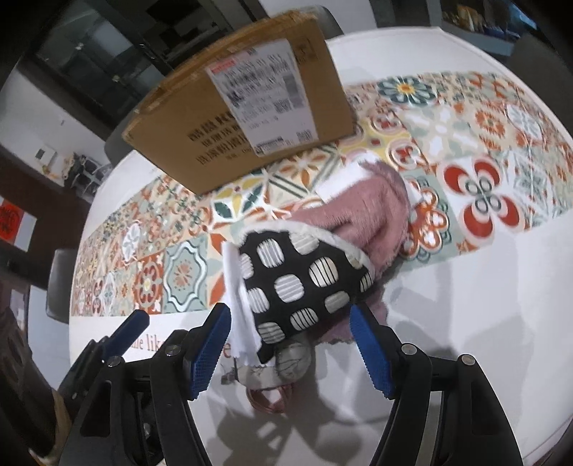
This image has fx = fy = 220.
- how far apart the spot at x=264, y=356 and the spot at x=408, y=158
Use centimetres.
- Around 23.5 cm.
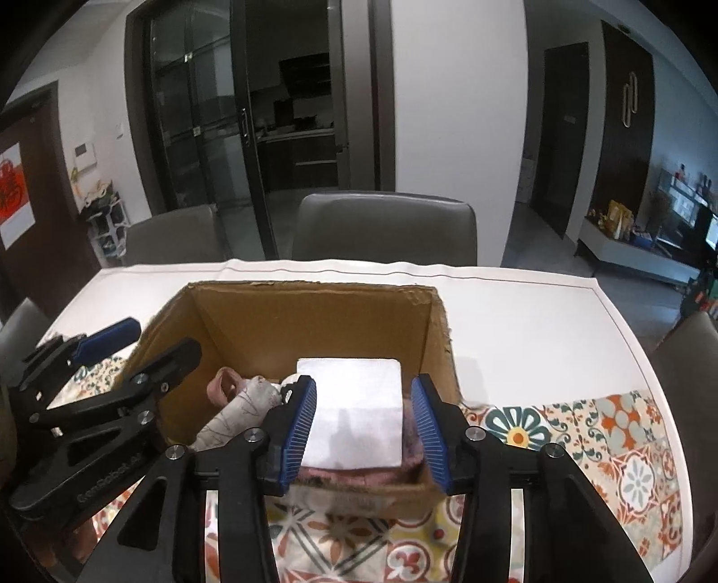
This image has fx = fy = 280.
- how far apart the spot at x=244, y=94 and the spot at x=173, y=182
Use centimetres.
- Around 78.3 cm.
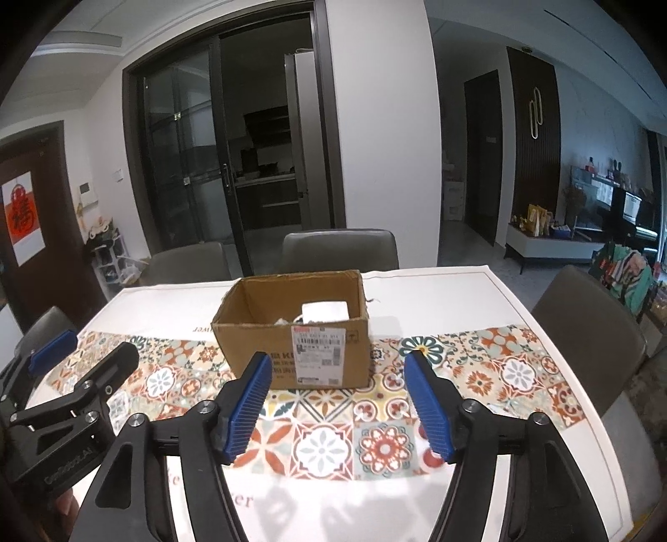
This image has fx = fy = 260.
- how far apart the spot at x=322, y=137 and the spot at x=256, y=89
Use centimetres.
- Around 245.7 cm.
